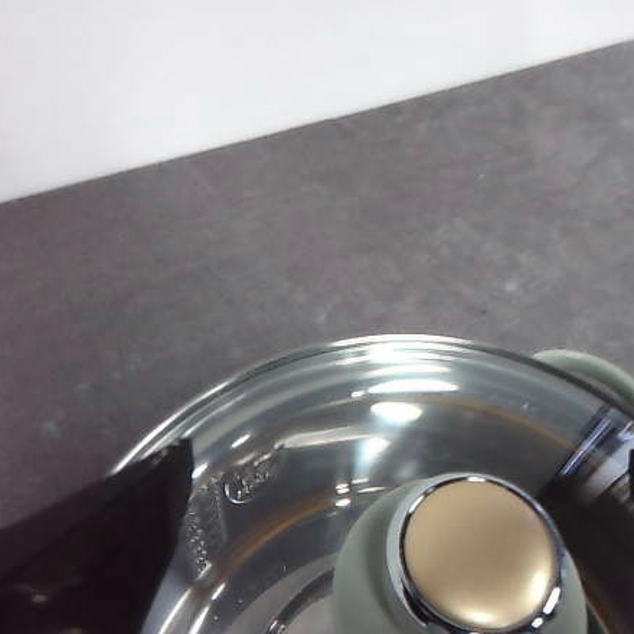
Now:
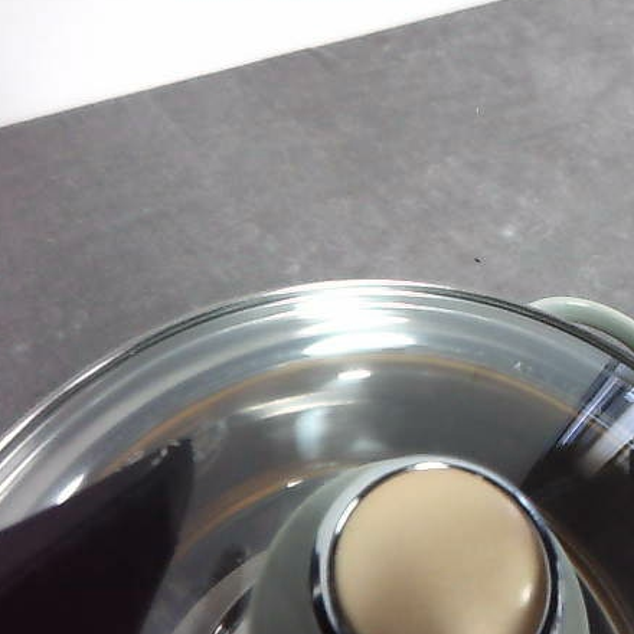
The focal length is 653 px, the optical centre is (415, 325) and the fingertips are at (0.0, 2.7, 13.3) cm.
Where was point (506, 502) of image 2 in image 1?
[525, 506]
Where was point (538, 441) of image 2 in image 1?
[542, 471]
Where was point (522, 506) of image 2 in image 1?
[537, 511]
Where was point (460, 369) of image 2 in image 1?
[479, 409]
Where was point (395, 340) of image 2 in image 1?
[425, 385]
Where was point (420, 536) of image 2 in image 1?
[463, 529]
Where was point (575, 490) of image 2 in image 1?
[574, 516]
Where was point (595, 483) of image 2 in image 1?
[592, 508]
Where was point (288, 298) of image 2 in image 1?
[339, 350]
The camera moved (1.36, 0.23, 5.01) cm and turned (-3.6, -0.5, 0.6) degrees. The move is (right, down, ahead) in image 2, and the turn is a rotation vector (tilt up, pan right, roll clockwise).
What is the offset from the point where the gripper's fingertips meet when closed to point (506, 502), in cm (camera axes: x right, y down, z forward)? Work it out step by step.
Match in image 1: (525, 506)
Lens distortion: small
Corrected for the turn = (525, 506) rotated by (3.6, 0.5, -0.6) degrees = (531, 462)
Shift in y = 462 − 502 = -40 px
Pixels from centre = 462 − 325 = 137 px
Depth = (focal length × move down − pixels from centre × move ahead) ÷ shift = (653 × 0.23 − 137 × 5.01) ÷ (-40) = (150.19 − 686.37) ÷ (-40) = -536.18 ÷ (-40) = 13.4 cm
Right of the camera = (x − centre x) × depth ÷ focal length = (506 − 415) × 13.4 ÷ 653 = 1.9 cm
Down from the camera = (y − centre y) × depth ÷ focal length = (502 − 325) × 13.4 ÷ 653 = 3.6 cm
Offset = (right, down, depth) − fingertips = (1.9, 3.6, 13.4) − (0.0, 2.7, 13.3) = (1.9, 0.9, 0.1) cm
Is that point where the fingertips would close? yes
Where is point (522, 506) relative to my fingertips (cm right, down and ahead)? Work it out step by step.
Match in image 1: (537, 511)
Lens distortion: small
Corrected for the turn = (537, 511) rotated by (3.6, 0.5, -0.6) degrees = (543, 466)
Shift in y = 466 − 506 = -40 px
Pixels from centre = 466 − 325 = 141 px
Depth = (focal length × move down − pixels from centre × move ahead) ÷ shift = (653 × 0.23 − 141 × 5.01) ÷ (-40) = (150.19 − 706.41) ÷ (-40) = -556.22 ÷ (-40) = 13.9 cm
Right of the camera = (x − centre x) × depth ÷ focal length = (522 − 415) × 13.9 ÷ 653 = 2.3 cm
Down from the camera = (y − centre y) × depth ÷ focal length = (506 − 325) × 13.9 ÷ 653 = 3.9 cm
Offset = (right, down, depth) − fingertips = (2.3, 3.9, 13.9) − (0.0, 2.7, 13.3) = (2.3, 1.2, 0.6) cm
Is that point where the fingertips would close? maybe
